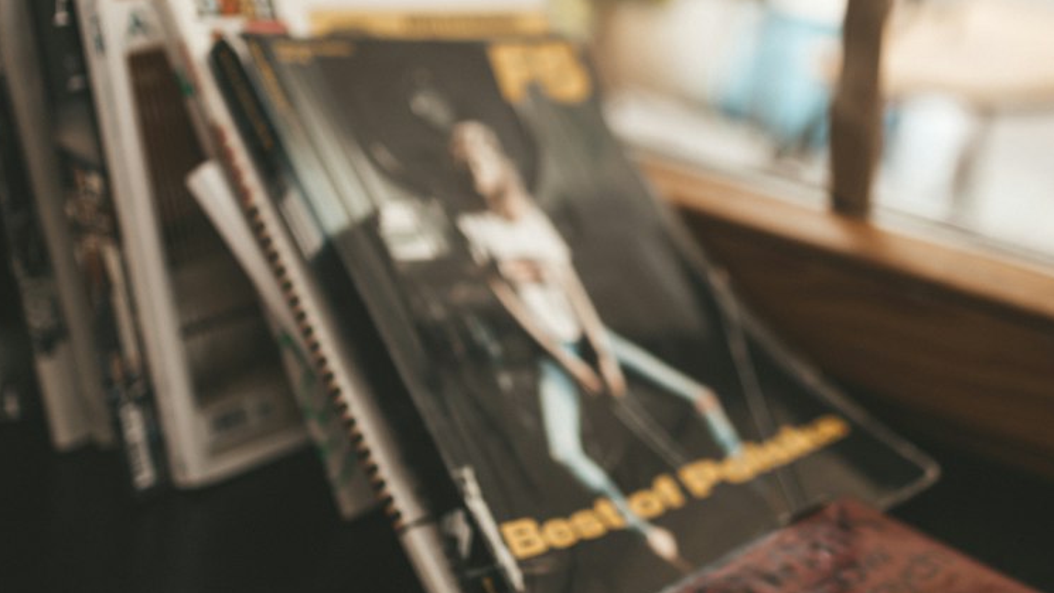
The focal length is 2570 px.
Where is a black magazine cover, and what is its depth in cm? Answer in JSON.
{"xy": [559, 317], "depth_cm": 100.8}
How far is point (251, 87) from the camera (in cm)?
96.6
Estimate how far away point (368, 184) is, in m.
0.981
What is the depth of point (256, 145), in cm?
96.0
